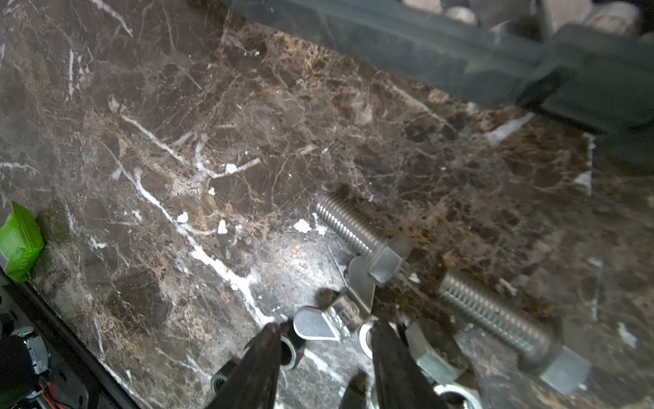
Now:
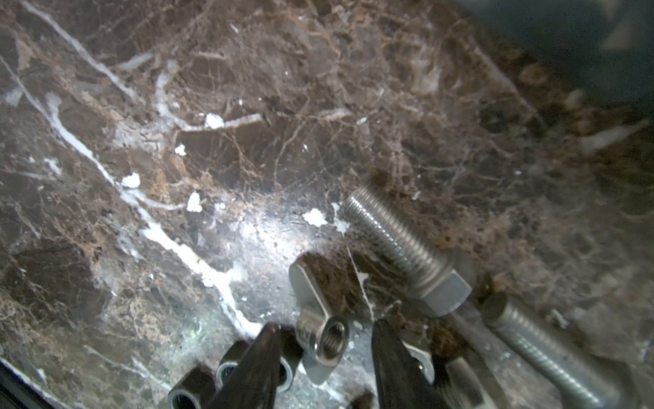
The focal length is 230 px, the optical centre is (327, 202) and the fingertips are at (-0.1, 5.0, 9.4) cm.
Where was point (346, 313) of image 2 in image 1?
[334, 300]
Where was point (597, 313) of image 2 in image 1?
[539, 277]
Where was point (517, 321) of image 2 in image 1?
[454, 285]
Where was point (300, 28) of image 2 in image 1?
[278, 98]
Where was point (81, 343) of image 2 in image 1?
[153, 346]
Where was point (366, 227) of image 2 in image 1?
[333, 227]
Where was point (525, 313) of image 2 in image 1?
[461, 278]
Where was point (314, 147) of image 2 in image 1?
[296, 174]
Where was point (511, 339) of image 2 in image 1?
[452, 302]
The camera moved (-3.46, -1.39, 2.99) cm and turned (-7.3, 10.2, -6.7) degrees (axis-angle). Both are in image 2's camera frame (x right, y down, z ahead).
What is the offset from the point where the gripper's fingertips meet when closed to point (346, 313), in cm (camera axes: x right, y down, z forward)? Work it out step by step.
Same point in image 1: (334, 300)
Lens distortion: small
With the camera's turn undone = (334, 300) rotated by (7.3, -10.2, 6.7) degrees = (284, 266)
Shift in x = 284 - 346 = -62 px
Pixels from centre = 284 - 327 = -43 px
Depth = (focal length * move right - pixels from centre * move ahead) / shift = (230 * (-3.46) - (-43) * 2.99) / (-62) = (-795.8 - (-128.57)) / (-62) = -667.23 / (-62) = 10.8 cm
Right of the camera ~ 0.9 cm
Down from the camera ~ 4.9 cm
From the fingertips = (right, down, depth) - fingertips = (0.9, 4.9, 10.8) - (-0.1, 5.0, 9.4) = (1.0, -0.1, 1.4) cm
Between the fingers? maybe
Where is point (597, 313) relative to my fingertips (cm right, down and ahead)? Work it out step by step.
Same point in image 1: (539, 277)
Lens distortion: small
With the camera's turn undone = (539, 277) rotated by (7.3, -10.2, 6.7) degrees = (461, 257)
Shift in x = 461 - 597 = -136 px
Pixels from centre = 461 - 327 = 134 px
Depth = (focal length * move right - pixels from centre * move ahead) / shift = (230 * (-3.46) - 134 * 2.99) / (-136) = (-795.8 - 400.66) / (-136) = -1196.46 / (-136) = 8.8 cm
Right of the camera ~ 10.4 cm
Down from the camera ~ 4.0 cm
From the fingertips = (right, down, depth) - fingertips = (10.4, 4.0, 8.8) - (-0.1, 5.0, 9.4) = (10.5, -1.0, -0.6) cm
Between the fingers? no
